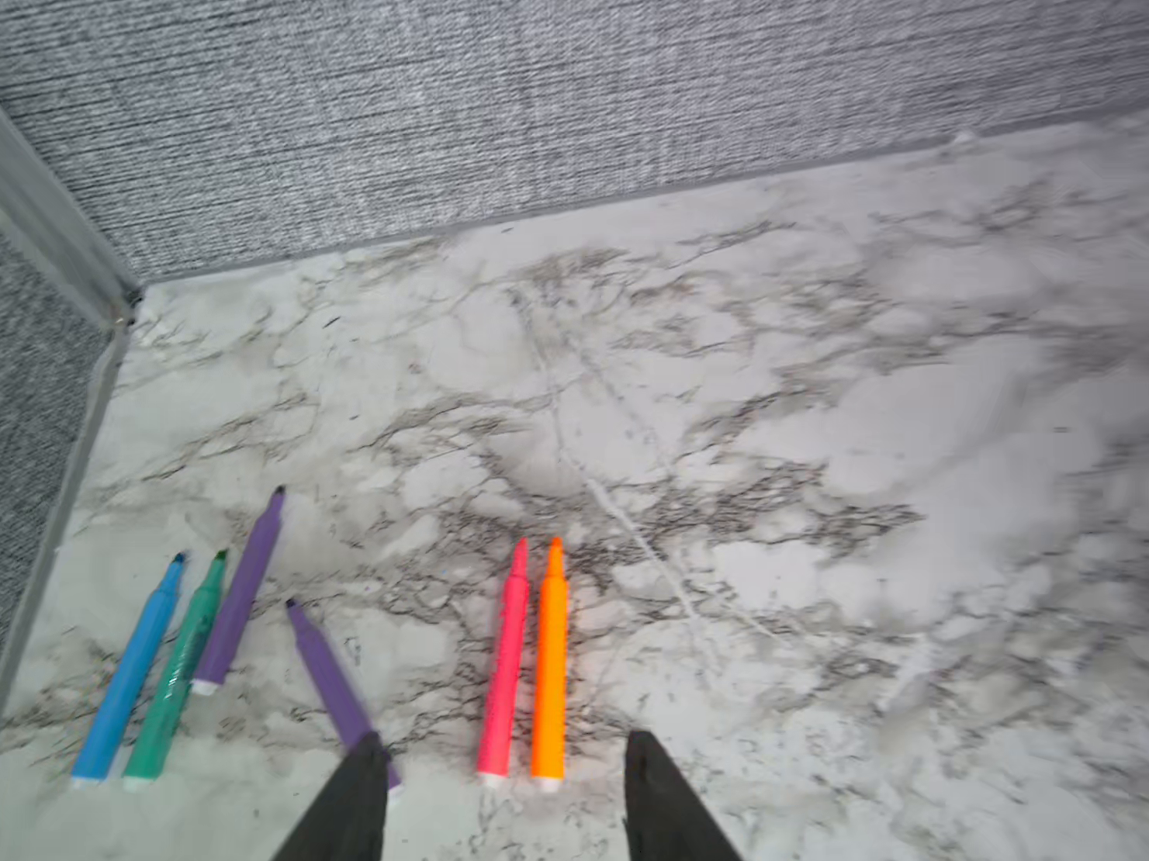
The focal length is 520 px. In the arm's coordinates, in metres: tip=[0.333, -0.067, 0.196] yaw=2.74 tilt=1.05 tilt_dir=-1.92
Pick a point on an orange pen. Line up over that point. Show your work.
Orange pen: at (547, 769)
Going straight down, the gripper lands at: (537, 796)
Gap right in the image ~ 0.006 m
Gap up in the image ~ 0.010 m
Image right, in the arm's axes = (cos(yaw), sin(yaw)) = (cos(2.74), sin(2.74)) = (-0.920, 0.391)
Image up, in the arm's axes = (-sin(yaw), cos(yaw)) = (-0.391, -0.920)
Move = gap right * image right + gap up * image up = 0.006 * (-0.920, 0.391) + 0.010 * (-0.391, -0.920) = (-0.009, -0.007) m
Goal = tip + move = (0.333, -0.067) + (-0.009, -0.007) = (0.324, -0.074) m
Length of the move = sqrt((-0.009)**2 + (-0.007)**2) = 0.011 m
Lined up before moving (within 0.02 m)? 0.011 < 0.02, so yes
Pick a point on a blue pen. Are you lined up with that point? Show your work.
Blue pen: at (91, 766)
Going straight down, the gripper lands at: (537, 796)
Gap right in the image ~ -0.230 m
Gap up in the image ~ 0.013 m
Image right, in the arm's axes = (cos(yaw), sin(yaw)) = (cos(2.74), sin(2.74)) = (-0.920, 0.391)
Image up, in the arm's axes = (-sin(yaw), cos(yaw)) = (-0.391, -0.920)
Move = gap right * image right + gap up * image up = -0.230 * (-0.920, 0.391) + 0.013 * (-0.391, -0.920) = (0.207, -0.102) m
Goal = tip + move = (0.333, -0.067) + (0.207, -0.102) = (0.540, -0.169) m
Length of the move = sqrt(0.207**2 + (-0.102)**2) = 0.231 m
Lined up (within 0.02 m)? 0.231 >= 0.02, so no
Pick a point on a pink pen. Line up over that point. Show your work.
Pink pen: at (516, 589)
Going straight down, the gripper lands at: (537, 796)
Gap right in the image ~ -0.007 m
Gap up in the image ~ 0.093 m
Image right, in the arm's axes = (cos(yaw), sin(yaw)) = (cos(2.74), sin(2.74)) = (-0.920, 0.391)
Image up, in the arm's axes = (-sin(yaw), cos(yaw)) = (-0.391, -0.920)
Move = gap right * image right + gap up * image up = -0.007 * (-0.920, 0.391) + 0.093 * (-0.391, -0.920) = (-0.030, -0.088) m
Goal = tip + move = (0.333, -0.067) + (-0.030, -0.088) = (0.303, -0.155) m
Length of the move = sqrt((-0.030)**2 + (-0.088)**2) = 0.093 m
Lined up before moving (within 0.02 m)? 0.093 >= 0.02, so no
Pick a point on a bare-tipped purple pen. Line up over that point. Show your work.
Bare-tipped purple pen: at (226, 634)
Going straight down, the gripper lands at: (537, 796)
Gap right in the image ~ -0.173 m
Gap up in the image ~ 0.075 m
Image right, in the arm's axes = (cos(yaw), sin(yaw)) = (cos(2.74), sin(2.74)) = (-0.920, 0.391)
Image up, in the arm's axes = (-sin(yaw), cos(yaw)) = (-0.391, -0.920)
Move = gap right * image right + gap up * image up = -0.173 * (-0.920, 0.391) + 0.075 * (-0.391, -0.920) = (0.130, -0.137) m
Goal = tip + move = (0.333, -0.067) + (0.130, -0.137) = (0.463, -0.204) m
Length of the move = sqrt(0.130**2 + (-0.137)**2) = 0.189 m
Lined up before moving (within 0.02 m)? 0.189 >= 0.02, so no
